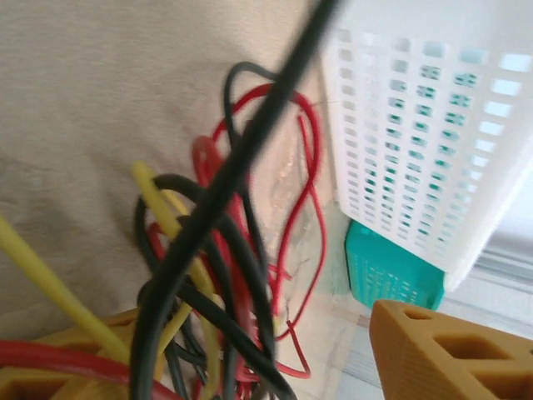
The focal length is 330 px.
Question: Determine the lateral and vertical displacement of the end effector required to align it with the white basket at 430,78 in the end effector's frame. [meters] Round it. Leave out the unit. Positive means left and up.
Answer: (-0.07, +0.06)

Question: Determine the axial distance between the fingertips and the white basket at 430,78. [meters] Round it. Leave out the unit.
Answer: 0.08

